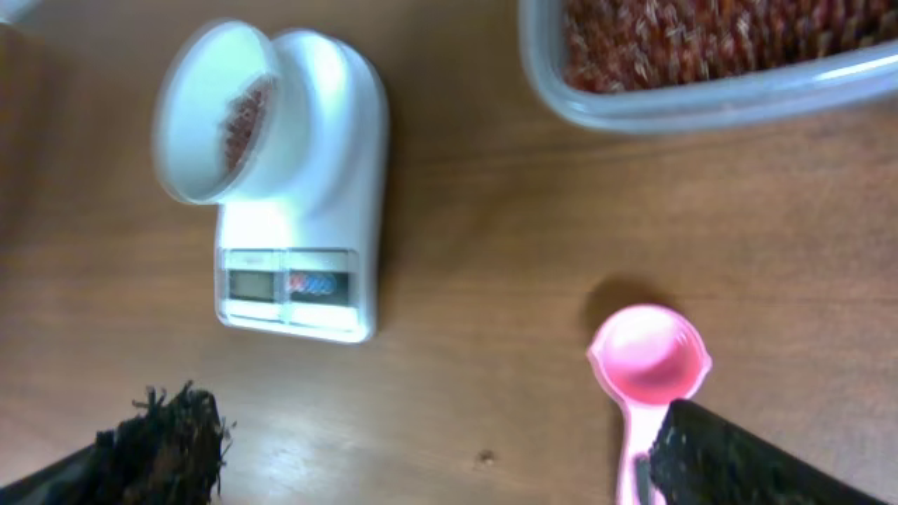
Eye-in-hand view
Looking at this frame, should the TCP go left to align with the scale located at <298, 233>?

Yes.

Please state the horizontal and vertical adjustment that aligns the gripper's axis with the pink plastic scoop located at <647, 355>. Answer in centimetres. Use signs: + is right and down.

9.3, 6.0

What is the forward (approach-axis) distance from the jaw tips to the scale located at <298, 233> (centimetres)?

22.9

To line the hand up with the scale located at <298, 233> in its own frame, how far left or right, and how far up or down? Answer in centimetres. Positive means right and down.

-10.7, 5.2

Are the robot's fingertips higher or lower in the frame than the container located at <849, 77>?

Lower.

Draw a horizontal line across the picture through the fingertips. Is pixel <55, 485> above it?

No.

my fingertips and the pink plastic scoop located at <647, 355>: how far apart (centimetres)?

15.0

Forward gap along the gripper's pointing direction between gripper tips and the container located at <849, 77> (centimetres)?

7.8

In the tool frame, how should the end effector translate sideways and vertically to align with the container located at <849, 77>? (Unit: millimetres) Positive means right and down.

124, -62

